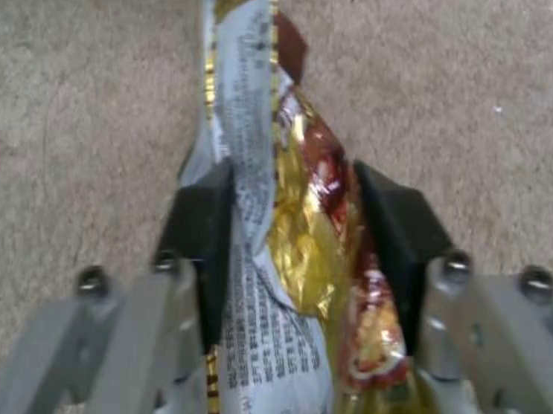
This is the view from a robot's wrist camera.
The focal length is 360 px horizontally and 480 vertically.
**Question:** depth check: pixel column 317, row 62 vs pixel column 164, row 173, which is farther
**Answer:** Pixel column 317, row 62

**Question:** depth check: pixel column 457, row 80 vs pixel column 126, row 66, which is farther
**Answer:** Pixel column 457, row 80

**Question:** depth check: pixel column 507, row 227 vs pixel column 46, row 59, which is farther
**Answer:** Pixel column 507, row 227

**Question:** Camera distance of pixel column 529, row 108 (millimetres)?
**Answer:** 173 millimetres

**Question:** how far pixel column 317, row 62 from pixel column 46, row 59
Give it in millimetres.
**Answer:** 105 millimetres

